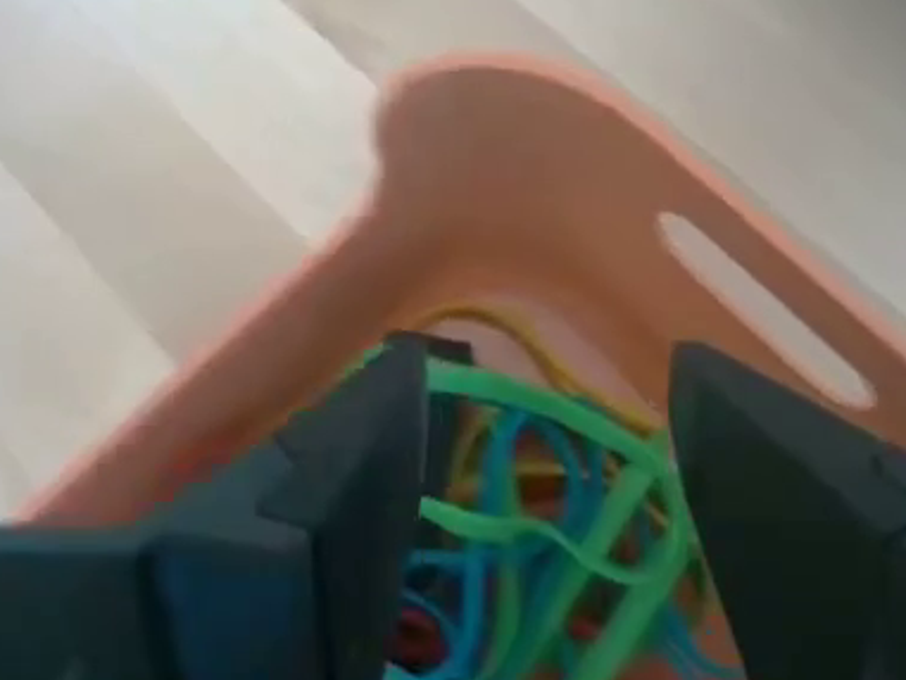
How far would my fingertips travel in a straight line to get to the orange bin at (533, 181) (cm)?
6
